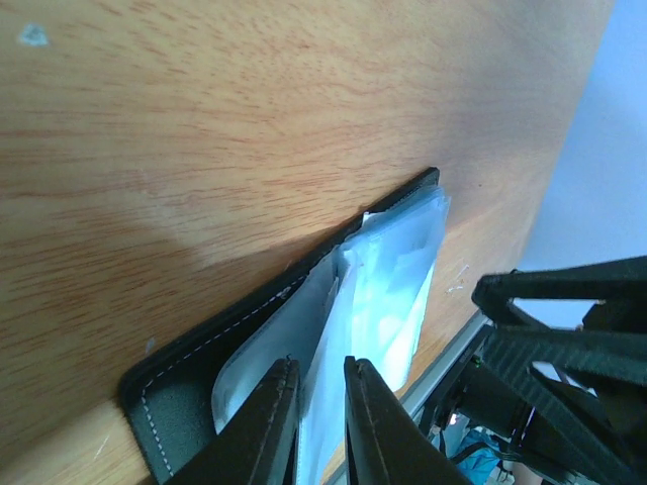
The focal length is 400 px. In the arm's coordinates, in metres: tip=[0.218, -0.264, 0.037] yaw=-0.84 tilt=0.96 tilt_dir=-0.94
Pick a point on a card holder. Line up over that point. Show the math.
Card holder: at (165, 391)
Where the gripper would land: (257, 340)
Gap right in the picture ≈ -0.026 m
Gap up in the picture ≈ 0.001 m
Picture right, in the arm's axes = (cos(yaw), sin(yaw)) = (cos(-0.84), sin(-0.84)) = (0.667, -0.745)
Picture up, in the arm's axes = (-sin(yaw), cos(yaw)) = (0.745, 0.667)
Move = gap right * picture right + gap up * picture up = -0.026 * (0.667, -0.745) + 0.001 * (0.745, 0.667) = (-0.017, 0.020) m
New position = tip + move = (0.218, -0.264) + (-0.017, 0.020) = (0.201, -0.244) m
Length of the move = sqrt((-0.017)^2 + 0.020^2) = 0.026 m
Lined up before the move (within 0.02 m)? 0.026 >= 0.02, so no
